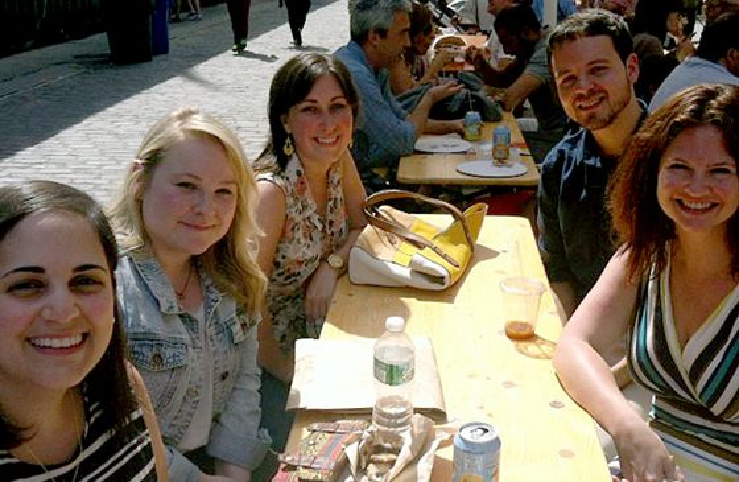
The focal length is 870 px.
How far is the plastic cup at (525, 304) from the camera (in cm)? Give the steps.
Edge pixels: (522, 276), (522, 340)
Actual span ≈ 19.7 cm
Span in the image = 340 - 276 = 64 px
Distance = focal length · actual span / span in the image = 870 · 19.7 / 64 = 267.8 cm
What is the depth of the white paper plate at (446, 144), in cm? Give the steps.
Edge pixels: (414, 144), (472, 144)
Actual span ≈ 33.9 cm
Span in the image = 472 - 414 = 58 px
Distance = focal length · actual span / span in the image = 870 · 33.9 / 58 = 508.5 cm
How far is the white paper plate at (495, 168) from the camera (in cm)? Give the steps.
Edge pixels: (456, 167), (527, 170)
Actual span ≈ 37.6 cm
Span in the image = √((527 - 456)² + (170 - 167)²) = 71 px
Distance = focal length · actual span / span in the image = 870 · 37.6 / 71 = 460.7 cm
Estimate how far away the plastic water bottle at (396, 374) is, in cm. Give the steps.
Edge pixels: (396, 316), (391, 430)
Actual span ≈ 27.9 cm
Span in the image = √((396 - 391)² + (430 - 316)²) = 114 px
Distance = focal length · actual span / span in the image = 870 · 27.9 / 114 = 212.9 cm
